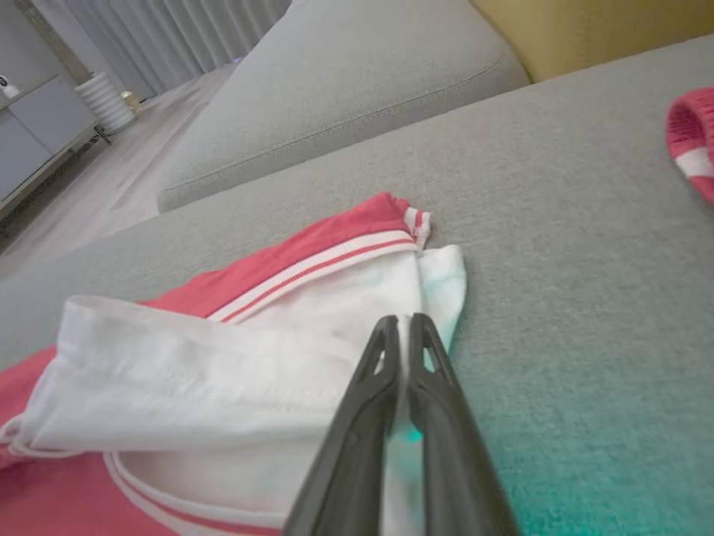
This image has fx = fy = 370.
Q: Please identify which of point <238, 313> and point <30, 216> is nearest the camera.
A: Point <238, 313>
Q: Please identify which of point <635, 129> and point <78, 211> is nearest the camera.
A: Point <635, 129>
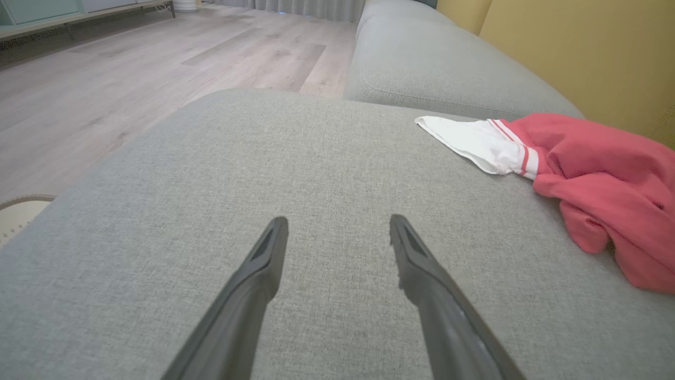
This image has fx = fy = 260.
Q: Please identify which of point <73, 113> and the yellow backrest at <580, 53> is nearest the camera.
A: The yellow backrest at <580, 53>
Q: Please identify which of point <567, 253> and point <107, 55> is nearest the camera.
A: Point <567, 253>
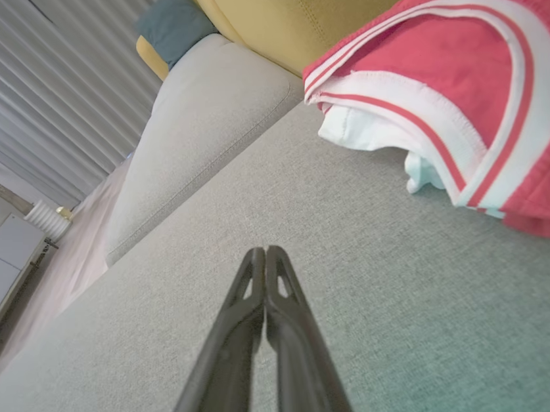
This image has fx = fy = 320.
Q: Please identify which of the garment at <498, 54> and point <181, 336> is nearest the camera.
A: The garment at <498, 54>
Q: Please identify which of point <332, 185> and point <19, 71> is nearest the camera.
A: Point <332, 185>
